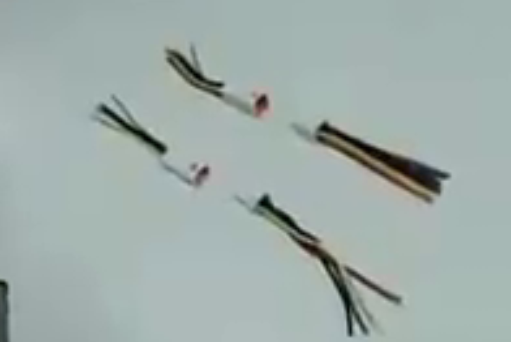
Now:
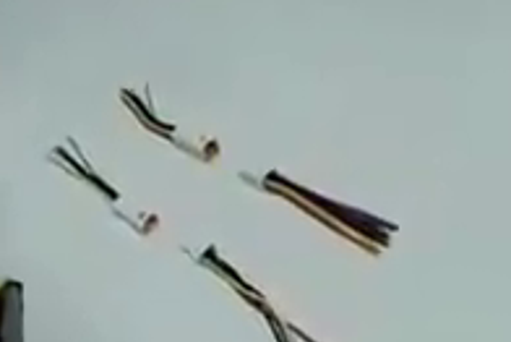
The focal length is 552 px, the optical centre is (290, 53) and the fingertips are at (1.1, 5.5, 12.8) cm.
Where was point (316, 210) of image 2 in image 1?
[369, 159]
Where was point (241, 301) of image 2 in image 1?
[296, 247]
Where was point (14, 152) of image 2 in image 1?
[53, 114]
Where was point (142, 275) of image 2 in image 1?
[192, 225]
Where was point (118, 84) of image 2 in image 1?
[163, 46]
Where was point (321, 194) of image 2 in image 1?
[373, 145]
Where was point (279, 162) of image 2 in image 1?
[328, 115]
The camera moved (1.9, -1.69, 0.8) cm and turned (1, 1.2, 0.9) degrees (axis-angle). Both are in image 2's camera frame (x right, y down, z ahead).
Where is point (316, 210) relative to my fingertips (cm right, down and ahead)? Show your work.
In image 1: (369, 159)
Lens distortion: small
With the camera's turn undone = (369, 159) rotated by (-1, -1.2, -0.9) degrees = (359, 168)
Shift in x = 359 − 316 = 43 px
Pixels from centre = 359 − 290 = 69 px
Depth = (focal length × move right − pixels from centre × move ahead) / shift = (552 × 1.9 − 69 × 0.8) / 43 = (1048.8 − 55.2) / 43 = 993.6 / 43 = 23.1 cm
Right of the camera = (x − centre x) × depth / focal length = (316 − 290) × 23.1 / 552 = 1.1 cm
Down from the camera = (y − centre y) × depth / focal length = (210 − 53) × 23.1 / 552 = 6.6 cm
From the fingertips = (right, down, depth) − fingertips = (1.1, 6.6, 23.1) − (1.1, 5.5, 12.8) = (0.0, 1.1, 10.3) cm
Between the fingers? no
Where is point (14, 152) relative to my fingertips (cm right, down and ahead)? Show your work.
In image 1: (53, 114)
Lens distortion: too large to triangulate
Depth ≈ 31.5 cm
Right of the camera ≈ -17.5 cm
Down from the camera ≈ 6.3 cm
From the fingertips = (right, down, depth) − fingertips = (-17.5, 6.3, 31.5) − (1.1, 5.5, 12.8) = (-18.6, 0.8, 18.7) cm
Between the fingers? no
